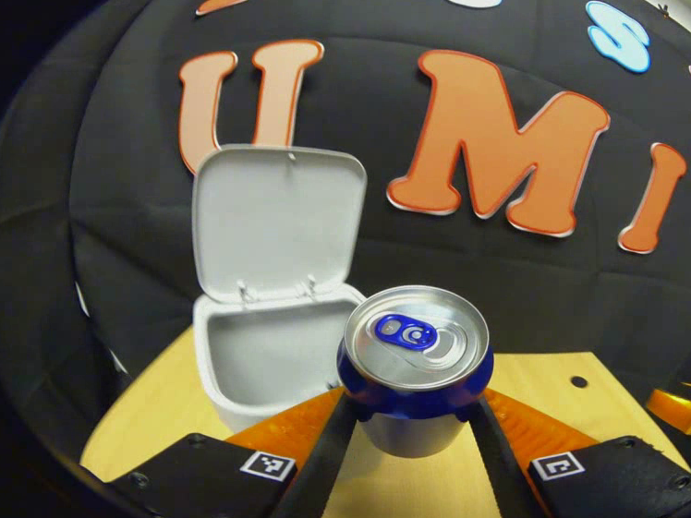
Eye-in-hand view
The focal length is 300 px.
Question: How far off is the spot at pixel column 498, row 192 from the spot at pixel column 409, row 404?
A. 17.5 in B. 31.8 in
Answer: A.

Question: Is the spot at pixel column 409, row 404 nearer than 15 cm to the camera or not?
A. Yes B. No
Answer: A.

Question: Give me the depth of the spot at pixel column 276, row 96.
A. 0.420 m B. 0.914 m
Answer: A.

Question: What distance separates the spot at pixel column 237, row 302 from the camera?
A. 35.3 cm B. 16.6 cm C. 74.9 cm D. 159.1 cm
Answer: A.

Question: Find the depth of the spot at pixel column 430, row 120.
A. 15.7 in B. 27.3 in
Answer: A.

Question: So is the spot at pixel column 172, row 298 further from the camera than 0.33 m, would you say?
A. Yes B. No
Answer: A.

